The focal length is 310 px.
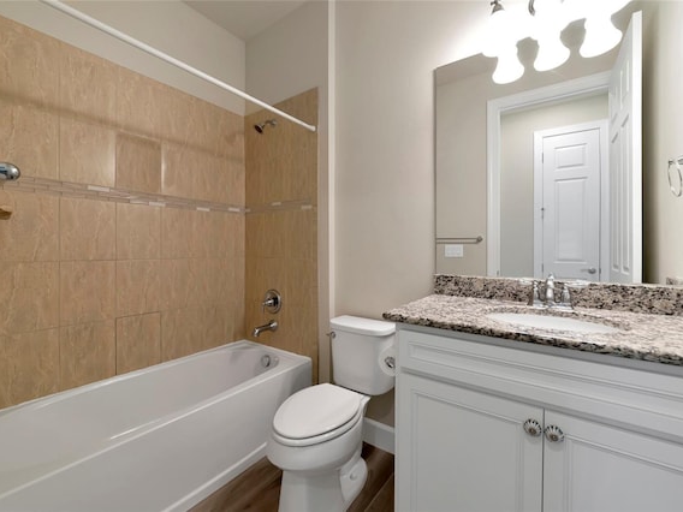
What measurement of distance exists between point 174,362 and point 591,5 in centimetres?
261

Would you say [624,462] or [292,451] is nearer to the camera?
[624,462]

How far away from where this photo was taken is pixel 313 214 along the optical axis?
1.94 meters

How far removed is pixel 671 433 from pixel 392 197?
132cm

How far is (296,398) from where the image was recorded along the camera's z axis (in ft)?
4.63

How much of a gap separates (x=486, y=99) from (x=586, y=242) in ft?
2.47

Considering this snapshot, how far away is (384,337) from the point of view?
156 cm

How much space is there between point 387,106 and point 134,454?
195 cm

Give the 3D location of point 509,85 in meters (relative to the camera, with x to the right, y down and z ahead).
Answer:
(0.73, -0.74, 1.35)

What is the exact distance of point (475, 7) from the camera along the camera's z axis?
1.43m

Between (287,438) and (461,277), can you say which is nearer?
(287,438)

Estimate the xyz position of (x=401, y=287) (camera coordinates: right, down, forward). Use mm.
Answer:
(322, 173, 1683)

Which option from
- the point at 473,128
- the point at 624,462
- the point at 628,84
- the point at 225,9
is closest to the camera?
the point at 624,462

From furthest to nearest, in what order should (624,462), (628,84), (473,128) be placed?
(473,128) > (628,84) > (624,462)

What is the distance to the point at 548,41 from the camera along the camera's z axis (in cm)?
125

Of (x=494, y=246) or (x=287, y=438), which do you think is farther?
(x=494, y=246)

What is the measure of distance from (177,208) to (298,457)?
158 cm

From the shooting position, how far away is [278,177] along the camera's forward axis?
2.11m

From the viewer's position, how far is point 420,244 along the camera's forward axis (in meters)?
1.61

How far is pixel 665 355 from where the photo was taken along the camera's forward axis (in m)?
0.66

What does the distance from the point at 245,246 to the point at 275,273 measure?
0.38 meters

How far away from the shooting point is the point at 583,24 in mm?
1214

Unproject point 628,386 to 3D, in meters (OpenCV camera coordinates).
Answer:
(0.66, 0.30, 0.71)
